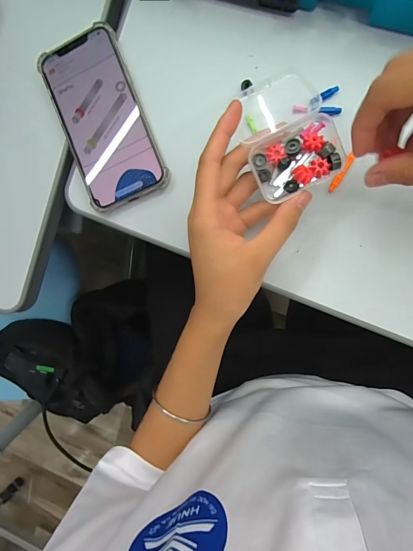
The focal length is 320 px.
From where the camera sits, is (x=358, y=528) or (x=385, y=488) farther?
(x=385, y=488)

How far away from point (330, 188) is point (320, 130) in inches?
2.26

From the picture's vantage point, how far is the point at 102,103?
30.6 cm

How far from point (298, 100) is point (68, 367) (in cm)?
54.8

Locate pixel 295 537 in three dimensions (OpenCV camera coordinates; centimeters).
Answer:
(5.5, 16.1, 19.7)

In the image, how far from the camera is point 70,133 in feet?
1.030

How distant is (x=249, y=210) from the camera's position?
0.885 ft

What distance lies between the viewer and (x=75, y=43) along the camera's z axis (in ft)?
1.020

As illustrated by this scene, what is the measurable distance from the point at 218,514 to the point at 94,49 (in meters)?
0.402

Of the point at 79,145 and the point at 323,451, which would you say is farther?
the point at 79,145

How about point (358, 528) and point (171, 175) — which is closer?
point (358, 528)

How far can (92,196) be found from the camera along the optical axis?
311 mm

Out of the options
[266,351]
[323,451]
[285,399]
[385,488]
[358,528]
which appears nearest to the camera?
[358,528]

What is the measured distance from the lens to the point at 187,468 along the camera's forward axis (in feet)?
0.905

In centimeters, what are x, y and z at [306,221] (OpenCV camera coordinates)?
(8.9, -4.8, 28.3)

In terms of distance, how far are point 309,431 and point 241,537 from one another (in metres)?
0.124

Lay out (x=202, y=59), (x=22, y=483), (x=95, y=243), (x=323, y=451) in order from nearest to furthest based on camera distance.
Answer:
(x=323, y=451) < (x=202, y=59) < (x=95, y=243) < (x=22, y=483)

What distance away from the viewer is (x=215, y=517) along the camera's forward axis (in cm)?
21.1

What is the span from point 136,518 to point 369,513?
16.0cm

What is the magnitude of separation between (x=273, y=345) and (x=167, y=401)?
0.237 meters

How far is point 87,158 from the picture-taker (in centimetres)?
31.3

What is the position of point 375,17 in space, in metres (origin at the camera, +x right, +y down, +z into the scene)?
(0.138, -0.211, 0.263)

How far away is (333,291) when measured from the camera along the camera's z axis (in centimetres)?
28.4
